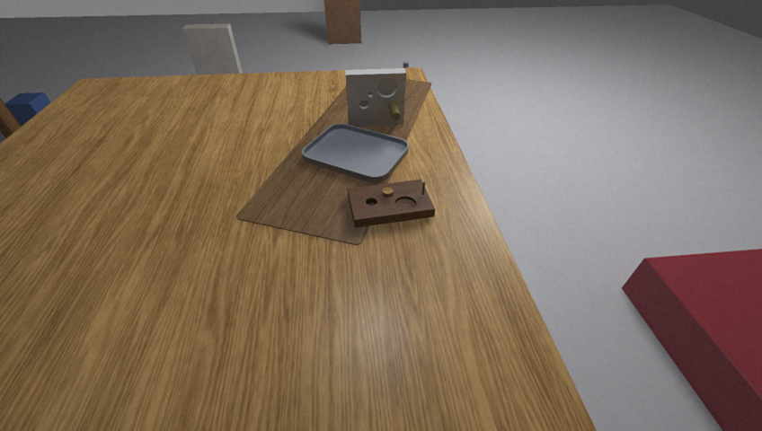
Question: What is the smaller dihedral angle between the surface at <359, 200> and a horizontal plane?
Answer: 0°

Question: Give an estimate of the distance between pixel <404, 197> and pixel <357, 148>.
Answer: 0.19 m

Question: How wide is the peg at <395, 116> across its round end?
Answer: 0.02 m

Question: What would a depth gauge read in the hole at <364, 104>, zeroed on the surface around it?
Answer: 0.01 m

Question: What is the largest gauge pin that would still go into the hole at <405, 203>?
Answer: 0.04 m

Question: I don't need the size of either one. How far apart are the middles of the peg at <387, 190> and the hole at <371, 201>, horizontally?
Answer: 0.03 m

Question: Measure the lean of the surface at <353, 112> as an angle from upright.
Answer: 0°

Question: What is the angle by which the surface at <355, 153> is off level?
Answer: 0°

